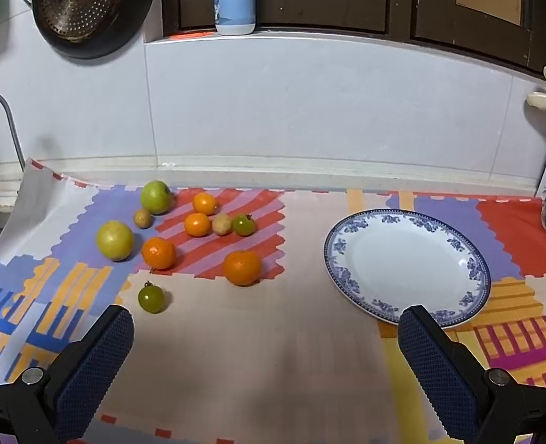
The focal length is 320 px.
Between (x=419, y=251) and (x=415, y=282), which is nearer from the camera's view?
(x=415, y=282)

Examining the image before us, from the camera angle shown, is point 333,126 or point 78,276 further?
point 333,126

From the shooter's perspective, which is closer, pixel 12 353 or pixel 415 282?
pixel 12 353

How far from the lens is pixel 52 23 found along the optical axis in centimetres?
32.1

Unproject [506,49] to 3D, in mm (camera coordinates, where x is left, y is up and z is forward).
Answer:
(-420, 302, 399)

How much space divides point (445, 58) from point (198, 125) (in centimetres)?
38.6

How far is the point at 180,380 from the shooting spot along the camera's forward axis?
0.801ft

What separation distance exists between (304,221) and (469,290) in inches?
9.39

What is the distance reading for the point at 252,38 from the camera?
15.08 inches

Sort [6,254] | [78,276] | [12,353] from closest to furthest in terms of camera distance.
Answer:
[12,353]
[78,276]
[6,254]

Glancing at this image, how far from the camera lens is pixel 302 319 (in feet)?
1.01

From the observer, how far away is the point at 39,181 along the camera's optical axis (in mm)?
430

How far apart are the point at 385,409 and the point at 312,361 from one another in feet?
0.26

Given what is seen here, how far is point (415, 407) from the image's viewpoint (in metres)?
0.22

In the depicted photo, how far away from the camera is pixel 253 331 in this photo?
0.961 feet

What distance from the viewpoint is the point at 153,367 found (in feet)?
0.83

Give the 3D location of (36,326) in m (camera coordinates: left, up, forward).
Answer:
(0.257, -0.117, 0.268)

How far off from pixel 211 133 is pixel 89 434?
41.9 centimetres

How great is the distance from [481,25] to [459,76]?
13.8cm

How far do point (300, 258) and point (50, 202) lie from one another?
0.43 m

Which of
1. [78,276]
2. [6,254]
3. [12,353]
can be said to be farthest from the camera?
[6,254]

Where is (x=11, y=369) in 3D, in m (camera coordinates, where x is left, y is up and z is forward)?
(0.259, -0.151, 0.216)

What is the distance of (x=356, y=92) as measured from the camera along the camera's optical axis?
41.9 centimetres
